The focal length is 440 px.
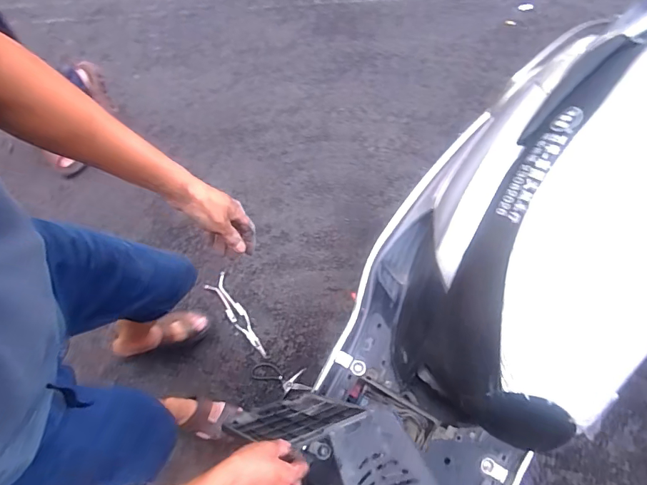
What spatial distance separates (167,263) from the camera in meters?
0.807

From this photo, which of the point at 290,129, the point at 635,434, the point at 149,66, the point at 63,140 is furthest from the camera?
the point at 149,66

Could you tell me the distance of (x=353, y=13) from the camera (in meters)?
1.745

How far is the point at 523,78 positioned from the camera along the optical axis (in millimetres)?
954

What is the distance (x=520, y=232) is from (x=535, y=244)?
0.032 meters

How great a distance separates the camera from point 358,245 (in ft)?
4.668

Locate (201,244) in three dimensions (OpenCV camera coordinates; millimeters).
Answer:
(-398, 8, 1425)

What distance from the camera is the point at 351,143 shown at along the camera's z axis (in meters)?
1.561

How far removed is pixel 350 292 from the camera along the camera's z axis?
1353 millimetres

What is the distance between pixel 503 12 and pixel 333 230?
43.99 inches

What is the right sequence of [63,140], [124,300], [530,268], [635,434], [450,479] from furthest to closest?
[635,434], [450,479], [124,300], [530,268], [63,140]

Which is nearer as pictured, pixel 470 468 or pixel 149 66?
pixel 470 468

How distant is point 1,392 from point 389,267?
0.742 metres

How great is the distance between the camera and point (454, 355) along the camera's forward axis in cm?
77.9

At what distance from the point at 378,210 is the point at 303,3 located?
0.962 m

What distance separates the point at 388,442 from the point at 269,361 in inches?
23.02

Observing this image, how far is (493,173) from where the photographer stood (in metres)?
0.954

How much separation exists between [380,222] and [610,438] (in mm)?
881

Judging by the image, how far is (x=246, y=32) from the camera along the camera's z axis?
5.868 ft

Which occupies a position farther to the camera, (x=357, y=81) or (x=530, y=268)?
(x=357, y=81)

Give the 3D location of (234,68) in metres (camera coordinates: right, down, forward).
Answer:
(-0.350, -0.687, 1.718)

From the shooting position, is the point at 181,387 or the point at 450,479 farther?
the point at 181,387

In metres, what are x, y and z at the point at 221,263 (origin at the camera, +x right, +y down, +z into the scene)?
(-0.325, 0.067, 1.383)
